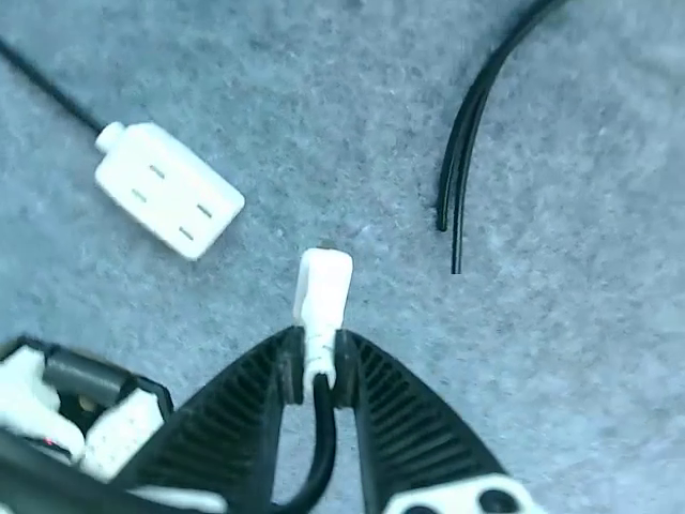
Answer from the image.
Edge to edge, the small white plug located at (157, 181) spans 33 mm.
